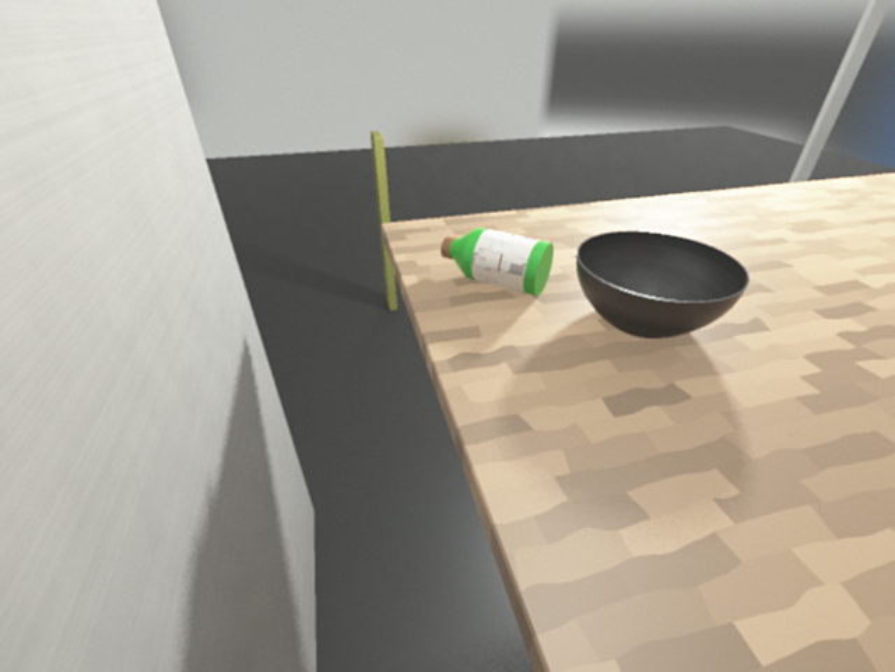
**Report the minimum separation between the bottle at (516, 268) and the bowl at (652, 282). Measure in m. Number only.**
0.04

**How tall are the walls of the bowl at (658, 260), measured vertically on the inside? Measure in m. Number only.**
0.07

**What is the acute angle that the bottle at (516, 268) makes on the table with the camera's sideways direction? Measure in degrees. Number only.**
29

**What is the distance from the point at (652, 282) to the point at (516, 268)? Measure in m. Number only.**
0.18

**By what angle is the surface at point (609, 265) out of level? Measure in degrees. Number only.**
58

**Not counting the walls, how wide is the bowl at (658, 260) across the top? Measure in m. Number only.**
0.17

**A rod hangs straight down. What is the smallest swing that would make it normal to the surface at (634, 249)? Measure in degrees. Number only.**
71

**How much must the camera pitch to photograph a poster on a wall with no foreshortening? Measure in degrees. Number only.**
36

